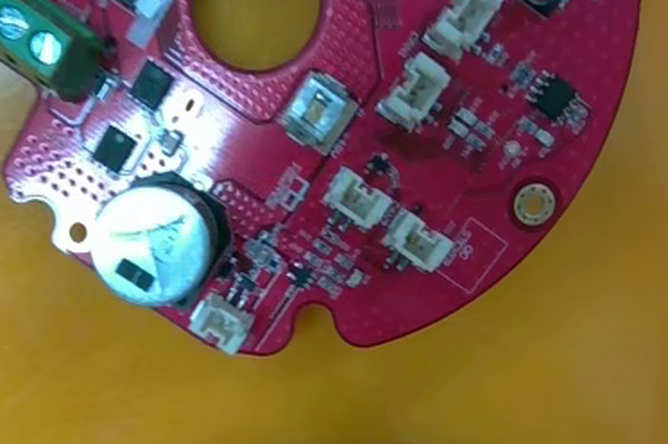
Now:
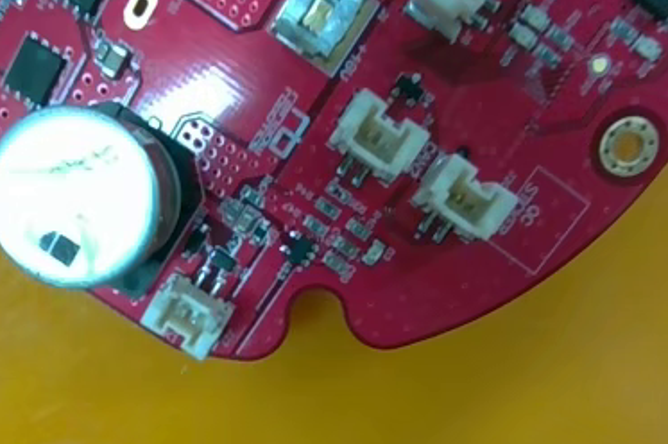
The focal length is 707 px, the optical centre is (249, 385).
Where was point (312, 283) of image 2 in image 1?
[311, 300]
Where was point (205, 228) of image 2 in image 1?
[233, 260]
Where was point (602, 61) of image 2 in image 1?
[514, 146]
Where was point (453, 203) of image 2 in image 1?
[410, 245]
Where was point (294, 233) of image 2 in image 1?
[298, 264]
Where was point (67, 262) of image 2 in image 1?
[146, 288]
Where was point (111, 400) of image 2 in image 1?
[157, 385]
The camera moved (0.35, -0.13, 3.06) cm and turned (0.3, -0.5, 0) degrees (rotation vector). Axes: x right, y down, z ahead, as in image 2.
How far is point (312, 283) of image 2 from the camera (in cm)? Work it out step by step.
Match in image 1: (311, 300)
Lens distortion: small
Without the rotation = (311, 300) rotated by (-0.3, 0.5, 0) degrees = (317, 304)
Parallax in y = 304 - 283 = 21 px
Pixels from centre = 304 - 385 = -81 px
Depth = (focal length · move down - pixels from centre · move ahead) / parallax = (707 · (-0.13) - (-81) · 3.06) / 21 = (-91.91 - (-247.86)) / 21 = 155.95 / 21 = 7.4 cm
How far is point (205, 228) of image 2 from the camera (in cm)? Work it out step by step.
Match in image 1: (233, 260)
Lens distortion: small
Without the rotation = (233, 260) rotated by (-0.3, 0.5, 0) degrees = (239, 264)
Parallax in y = 264 - 228 = 36 px
Pixels from centre = 264 - 385 = -121 px
Depth = (focal length · move down - pixels from centre · move ahead) / parallax = (707 · (-0.13) - (-121) · 3.06) / 36 = (-91.91 - (-370.26)) / 36 = 278.35 / 36 = 7.7 cm
